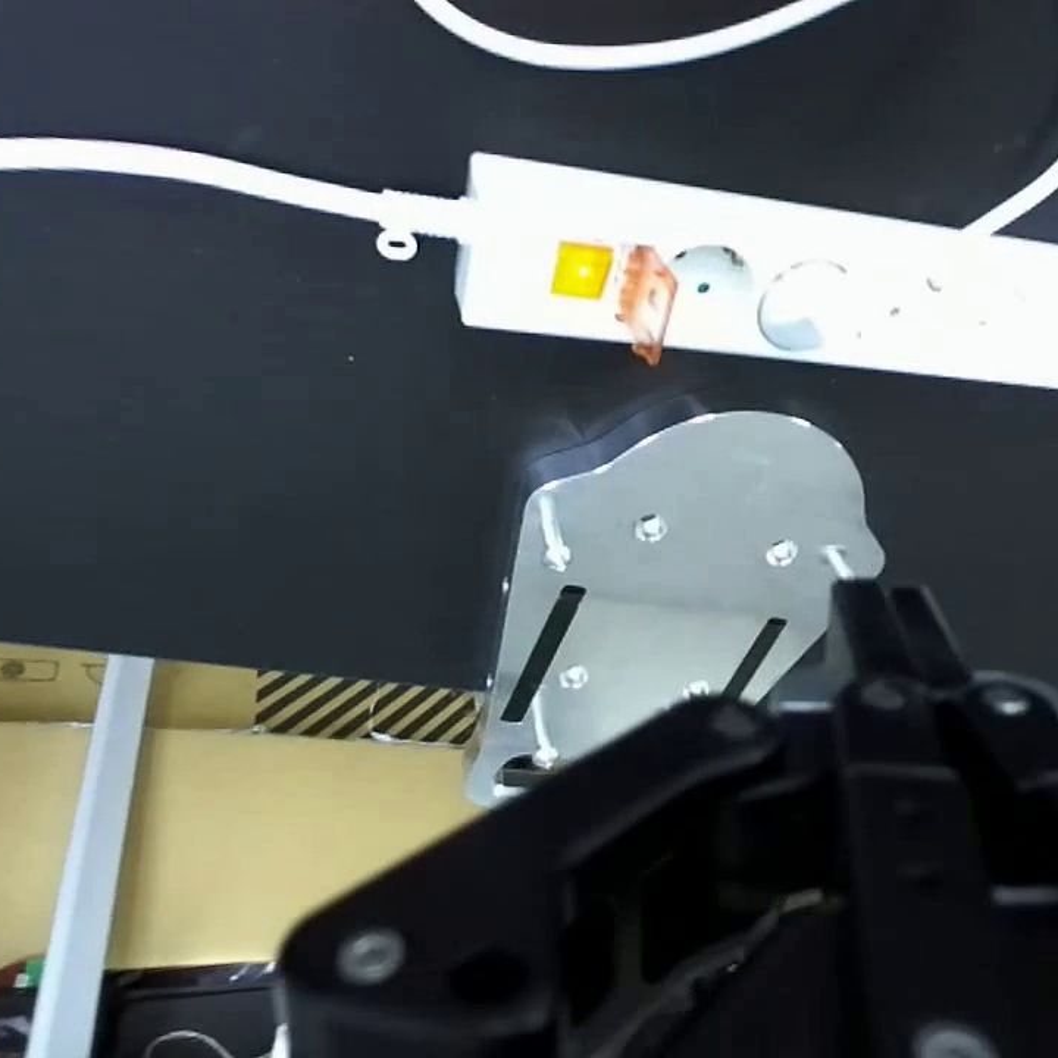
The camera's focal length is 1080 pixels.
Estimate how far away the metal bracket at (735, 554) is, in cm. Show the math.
True span ≈ 18.8 cm
Edges: (498, 647), (865, 504)
Span in pixels = √((865 − 498)² + (647 − 504)²) = 394 px
Distance = focal length × true span ÷ span in pixels = 1080 × 18.8 ÷ 394 = 51.5 cm
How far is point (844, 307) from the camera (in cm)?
39.7
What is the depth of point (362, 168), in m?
0.38
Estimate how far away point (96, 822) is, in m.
1.09
